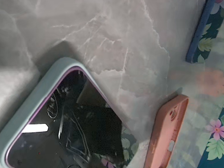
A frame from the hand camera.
1. Now find how far the pale grey-blue phone case near <17, 118> is from point <76, 4>. [m] Round it. Answer in a sentence.
The straight-line distance between point <76, 4> and the pale grey-blue phone case near <17, 118> is 0.07 m.
2. What distance is the pale grey-blue phone case near <17, 118> from the camera at (m)? Round it. Answer in a sentence.
By my estimate, the pale grey-blue phone case near <17, 118> is 0.11 m from the camera.
3. Give me the depth of point <162, 103>. [m] Round it. Answer in a sentence.
The distance between the camera and point <162, 103> comes out to 0.32 m.
4. Camera distance of point <155, 9> (m)? Round it. Answer in a sentence.
Seen from the camera, point <155, 9> lies at a depth of 0.20 m.
5. what's the real distance point <22, 13> to point <128, 70>
[m] Round it. Answer in a sentence.
Point <22, 13> and point <128, 70> are 0.13 m apart.
